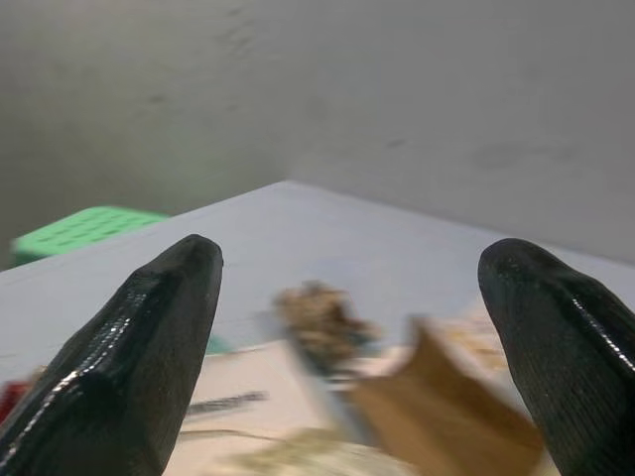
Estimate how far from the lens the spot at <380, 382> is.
Approx. 28.2 centimeters.
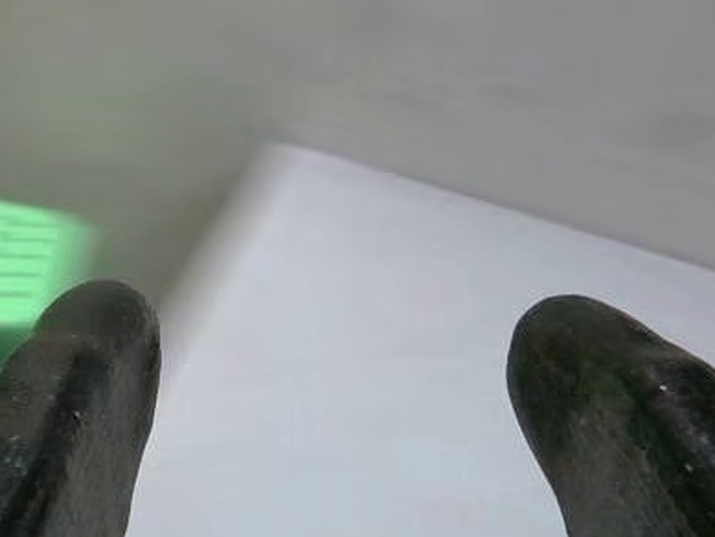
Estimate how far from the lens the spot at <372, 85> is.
Approx. 84.1 centimeters.
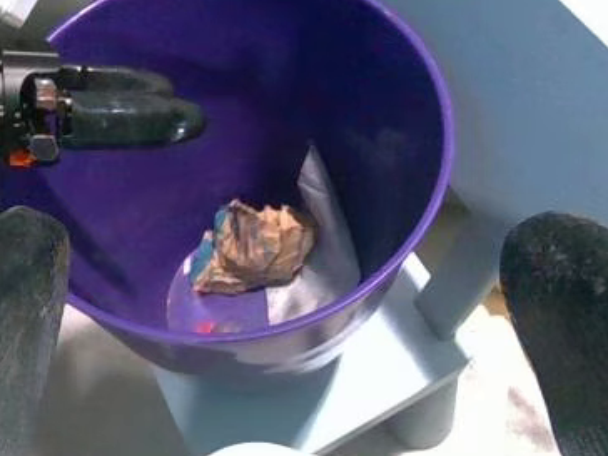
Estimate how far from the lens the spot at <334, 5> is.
Approx. 45.2 centimeters.
